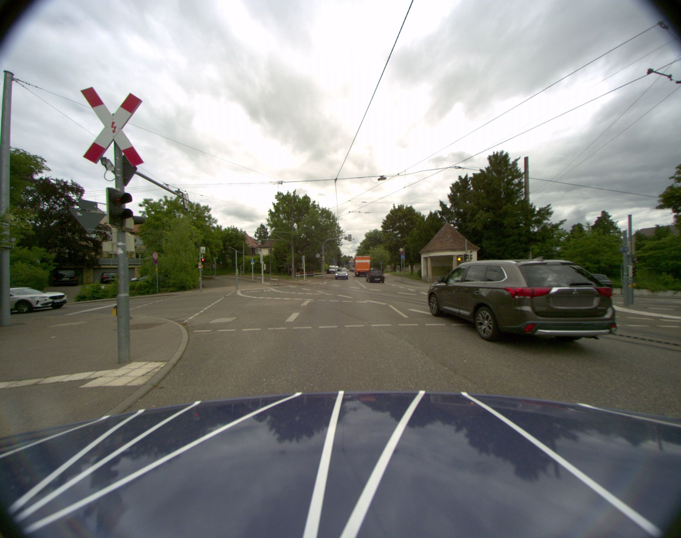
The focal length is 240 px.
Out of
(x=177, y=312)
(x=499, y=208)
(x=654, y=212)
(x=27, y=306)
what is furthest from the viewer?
(x=499, y=208)

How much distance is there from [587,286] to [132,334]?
10552 mm

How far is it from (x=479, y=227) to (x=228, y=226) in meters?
62.4

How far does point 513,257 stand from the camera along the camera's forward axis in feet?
72.1

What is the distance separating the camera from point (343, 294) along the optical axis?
15.3 meters

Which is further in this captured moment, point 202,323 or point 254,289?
point 254,289

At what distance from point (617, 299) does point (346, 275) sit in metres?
31.1

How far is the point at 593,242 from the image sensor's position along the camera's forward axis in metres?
23.8

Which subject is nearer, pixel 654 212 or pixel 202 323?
pixel 202 323

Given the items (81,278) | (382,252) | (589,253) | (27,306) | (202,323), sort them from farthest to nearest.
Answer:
(382,252) > (81,278) > (589,253) > (27,306) > (202,323)

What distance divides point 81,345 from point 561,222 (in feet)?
94.7

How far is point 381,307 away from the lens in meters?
10.2

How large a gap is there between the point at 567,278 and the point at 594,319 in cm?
69

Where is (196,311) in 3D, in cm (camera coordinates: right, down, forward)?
(-667, 183, 1094)

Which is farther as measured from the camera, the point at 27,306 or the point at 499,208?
the point at 499,208

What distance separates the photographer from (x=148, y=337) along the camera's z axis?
6574 millimetres

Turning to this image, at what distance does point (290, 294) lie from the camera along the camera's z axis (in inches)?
644

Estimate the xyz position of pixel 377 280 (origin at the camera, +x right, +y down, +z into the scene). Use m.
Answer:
(3.70, 0.95, 24.80)

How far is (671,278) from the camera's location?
25.2 metres

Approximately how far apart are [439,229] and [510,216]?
688cm

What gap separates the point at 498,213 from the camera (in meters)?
22.4

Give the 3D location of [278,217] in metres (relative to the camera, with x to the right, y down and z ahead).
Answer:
(-10.09, -8.66, 38.22)

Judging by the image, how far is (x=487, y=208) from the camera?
22.2 metres
